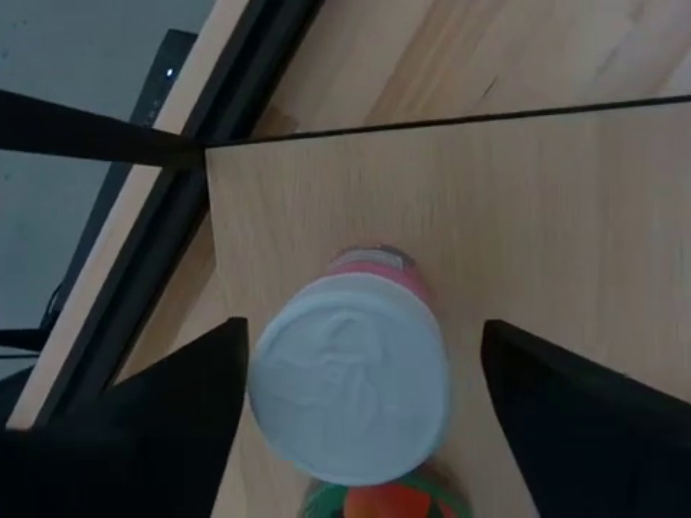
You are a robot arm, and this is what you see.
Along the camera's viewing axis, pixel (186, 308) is 217 millimeters out.
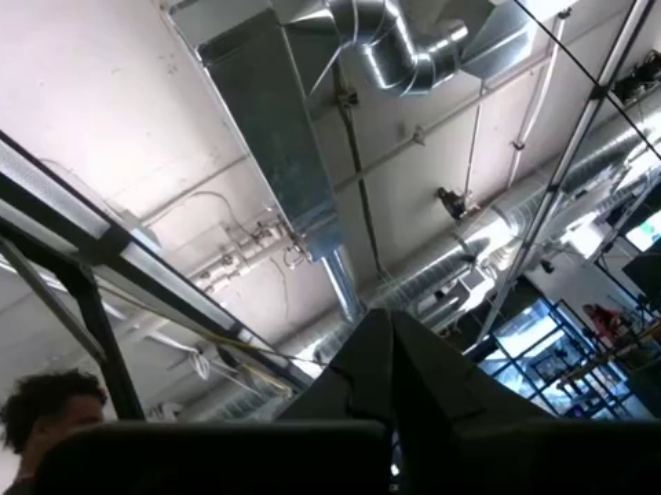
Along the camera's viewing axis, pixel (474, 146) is 3921 millimeters out.
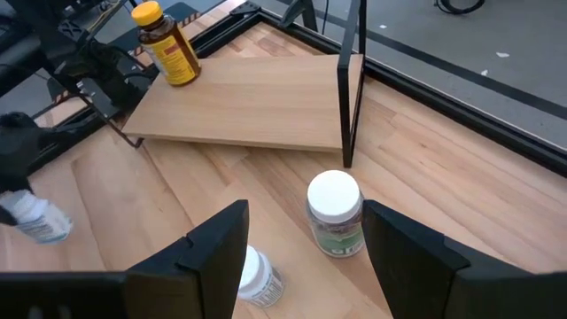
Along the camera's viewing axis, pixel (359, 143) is 440 millimeters out.
